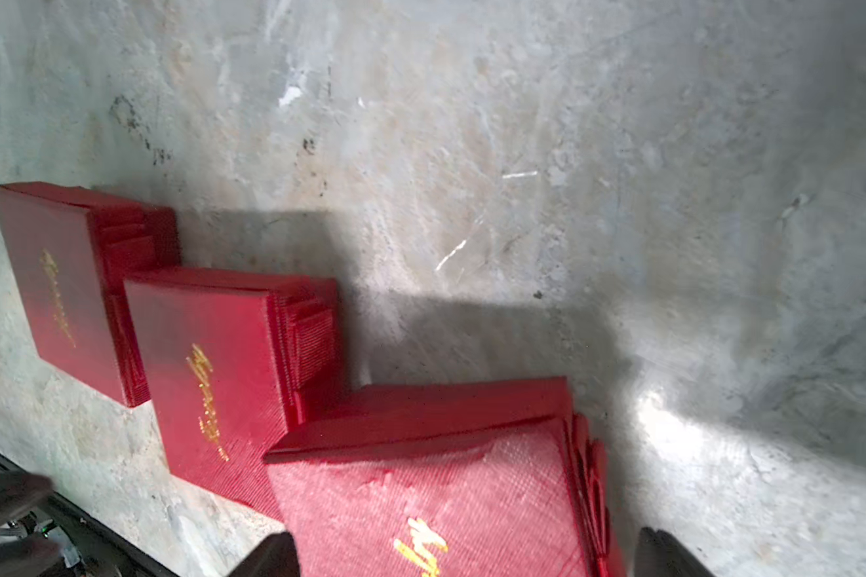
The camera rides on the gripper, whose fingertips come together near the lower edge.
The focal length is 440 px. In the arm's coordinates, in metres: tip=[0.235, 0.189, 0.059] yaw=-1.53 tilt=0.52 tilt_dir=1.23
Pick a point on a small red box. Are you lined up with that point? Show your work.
Small red box: pixel (238, 335)
Spot straight below the gripper: (495, 505)
Offset right in the image ≈ -0.095 m
Offset up in the image ≈ 0.026 m
Image right, in the arm's axes = (cos(yaw), sin(yaw)) = (cos(-1.53), sin(-1.53)) = (0.041, -0.999)
Image up, in the arm's axes = (-sin(yaw), cos(yaw)) = (0.999, 0.041)
Move = offset right × image right + offset up × image up = -0.095 × (0.041, -0.999) + 0.026 × (0.999, 0.041) = (0.022, 0.096) m
Goal = tip + move = (0.235, 0.189) + (0.022, 0.096) = (0.257, 0.285) m
Length of the move = √(0.022² + 0.096²) = 0.098 m
Lined up (within 0.02 m)? 0.098 ≥ 0.02, so no
